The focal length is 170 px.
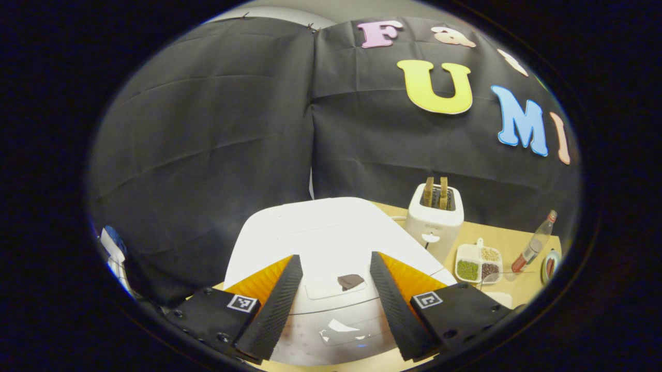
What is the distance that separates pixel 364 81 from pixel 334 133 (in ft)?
1.12

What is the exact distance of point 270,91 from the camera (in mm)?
631

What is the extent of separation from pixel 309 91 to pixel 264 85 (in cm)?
26.7

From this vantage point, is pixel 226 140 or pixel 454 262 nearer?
pixel 454 262

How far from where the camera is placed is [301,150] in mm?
841

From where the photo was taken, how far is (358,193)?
0.83m

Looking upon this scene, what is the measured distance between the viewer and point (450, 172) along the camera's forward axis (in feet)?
1.78

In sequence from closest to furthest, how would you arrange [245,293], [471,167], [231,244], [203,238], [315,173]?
[245,293]
[471,167]
[203,238]
[231,244]
[315,173]

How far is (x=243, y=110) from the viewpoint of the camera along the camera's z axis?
1.927 ft

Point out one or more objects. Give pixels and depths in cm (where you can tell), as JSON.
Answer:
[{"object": "rice cooker", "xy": [331, 243]}, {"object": "toaster", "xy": [434, 217], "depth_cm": 28.9}]

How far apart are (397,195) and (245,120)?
0.80 metres

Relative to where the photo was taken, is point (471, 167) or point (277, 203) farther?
point (277, 203)

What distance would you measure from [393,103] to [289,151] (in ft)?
1.85

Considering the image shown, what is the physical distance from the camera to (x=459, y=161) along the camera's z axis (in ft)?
1.67

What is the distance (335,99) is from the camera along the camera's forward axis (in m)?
0.73

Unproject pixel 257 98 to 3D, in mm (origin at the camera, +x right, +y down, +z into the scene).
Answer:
(-348, -473, 608)

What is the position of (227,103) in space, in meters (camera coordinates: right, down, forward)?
(-0.457, -0.422, 0.522)

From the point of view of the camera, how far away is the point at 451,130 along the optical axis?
0.49m
